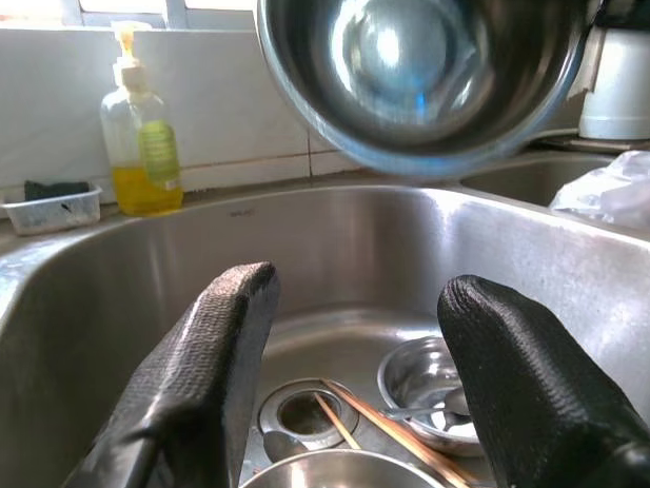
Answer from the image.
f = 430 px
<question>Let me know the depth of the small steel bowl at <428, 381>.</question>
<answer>45.3 cm</answer>
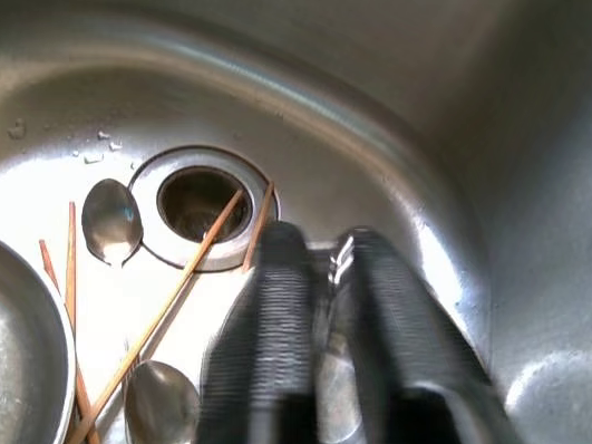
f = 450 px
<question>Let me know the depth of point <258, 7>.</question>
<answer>33.1 cm</answer>
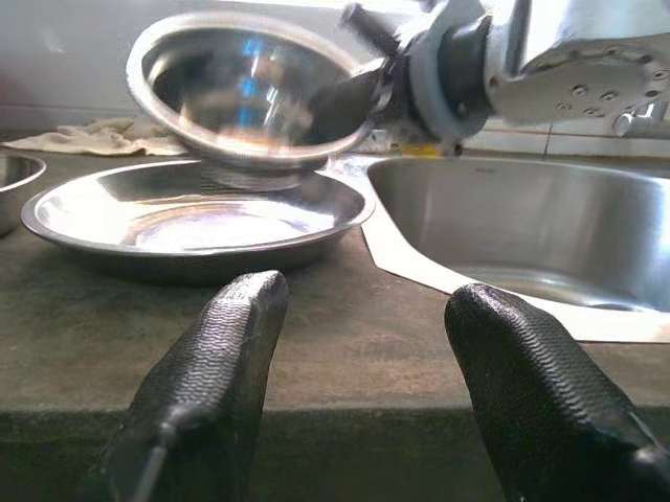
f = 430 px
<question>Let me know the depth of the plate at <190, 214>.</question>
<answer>29.3 cm</answer>
